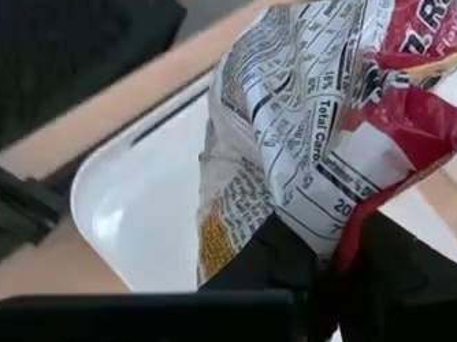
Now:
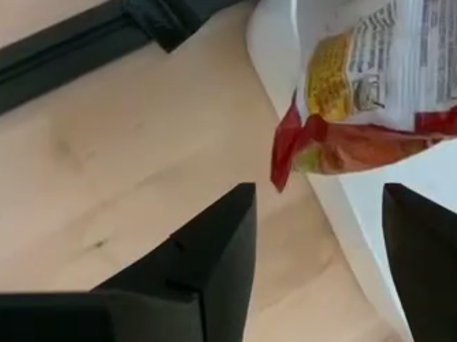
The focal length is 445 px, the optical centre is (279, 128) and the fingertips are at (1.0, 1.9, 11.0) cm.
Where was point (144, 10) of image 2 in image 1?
[12, 219]
